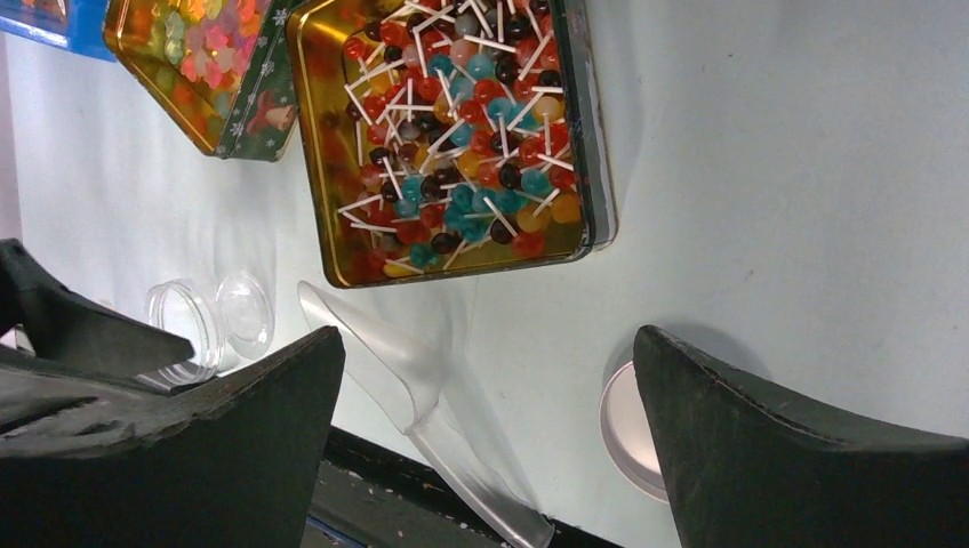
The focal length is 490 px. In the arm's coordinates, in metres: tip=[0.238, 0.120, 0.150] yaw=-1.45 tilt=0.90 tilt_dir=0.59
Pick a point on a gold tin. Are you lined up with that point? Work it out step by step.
Gold tin: at (328, 22)
Going straight down, the gripper lands at: (617, 280)
Error right in the picture ≈ -0.170 m
Error up in the picture ≈ 0.158 m
Picture right, in the arm's axes = (cos(yaw), sin(yaw)) = (cos(-1.45), sin(-1.45)) = (0.121, -0.993)
Picture up, in the arm's axes = (-sin(yaw), cos(yaw)) = (0.993, 0.121)
Move = error right × picture right + error up × picture up = -0.170 × (0.121, -0.993) + 0.158 × (0.993, 0.121) = (0.136, 0.188) m
Target = tip + move = (0.238, 0.120) + (0.136, 0.188) = (0.374, 0.308) m
Distance to move = √(0.136² + 0.188²) = 0.232 m
Lined up (within 0.02 m)? 0.232 ≥ 0.02, so no
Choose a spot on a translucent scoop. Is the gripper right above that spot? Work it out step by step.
Translucent scoop: at (405, 379)
Going straight down, the gripper lands at: (617, 280)
Error right in the picture ≈ -0.152 m
Error up in the picture ≈ -0.080 m
Picture right, in the arm's axes = (cos(yaw), sin(yaw)) = (cos(-1.45), sin(-1.45)) = (0.121, -0.993)
Picture up, in the arm's axes = (-sin(yaw), cos(yaw)) = (0.993, 0.121)
Move = error right × picture right + error up × picture up = -0.152 × (0.121, -0.993) + (-0.080) × (0.993, 0.121) = (-0.098, 0.141) m
Target = tip + move = (0.238, 0.120) + (-0.098, 0.141) = (0.140, 0.261) m
Distance to move = √((-0.098)² + 0.141²) = 0.172 m
Lined up (within 0.02 m)? 0.172 ≥ 0.02, so no
